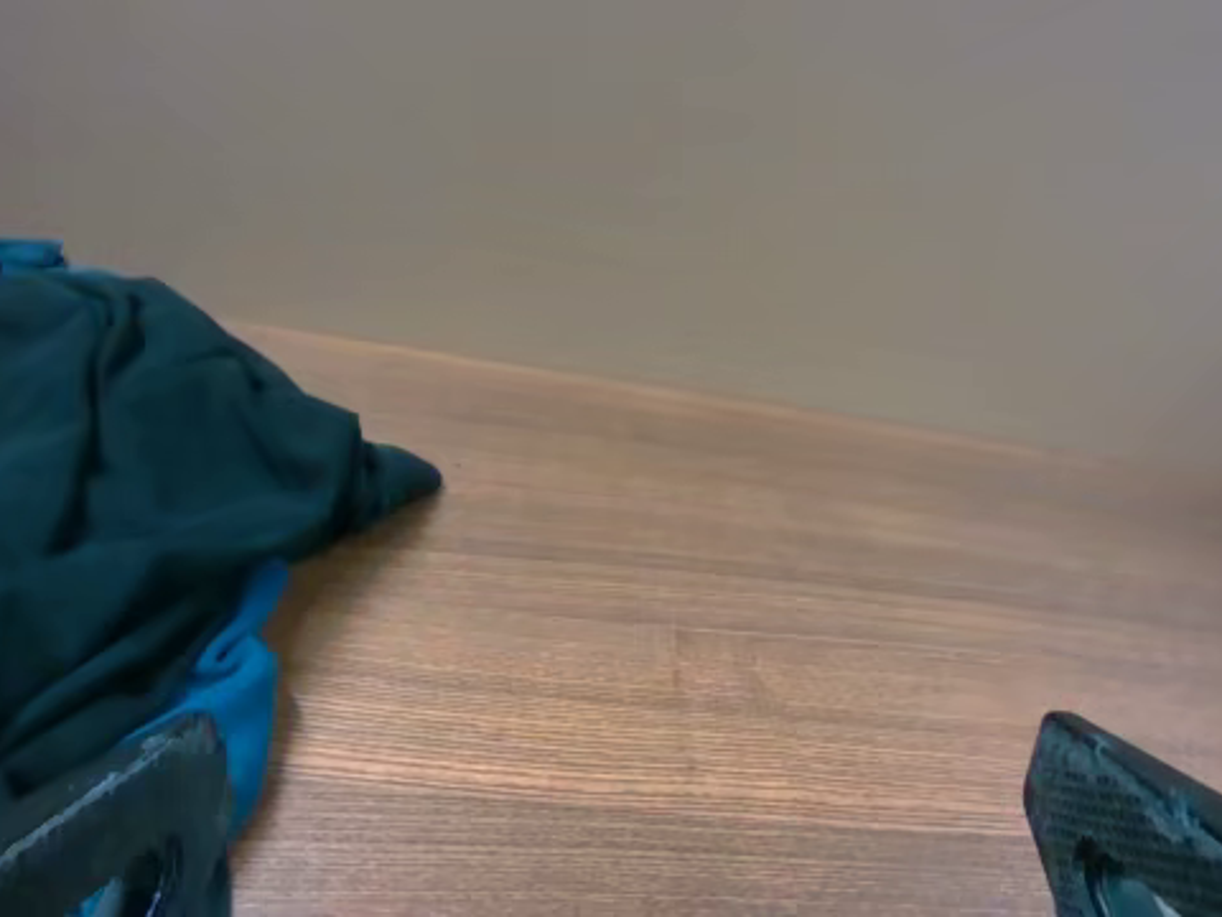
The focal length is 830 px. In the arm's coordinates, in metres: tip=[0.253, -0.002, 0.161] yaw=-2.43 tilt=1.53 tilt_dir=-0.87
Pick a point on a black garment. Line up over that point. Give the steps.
Black garment: at (77, 459)
Spot straight below the gripper: below the picture
Error right in the picture ≈ -0.178 m
Error up in the picture ≈ 0.183 m
Picture right, in the arm's axes = (cos(yaw), sin(yaw)) = (cos(-2.43), sin(-2.43)) = (-0.757, -0.653)
Picture up, in the arm's axes = (-sin(yaw), cos(yaw)) = (0.653, -0.757)
Move = error right × picture right + error up × picture up = -0.178 × (-0.757, -0.653) + 0.183 × (0.653, -0.757) = (0.254, -0.022) m
Target = tip + move = (0.253, -0.002) + (0.254, -0.022) = (0.507, -0.024) m
Distance to move = √(0.254² + (-0.022)²) = 0.255 m
Already lined up (within 0.02 m)? 0.255 ≥ 0.02, so no
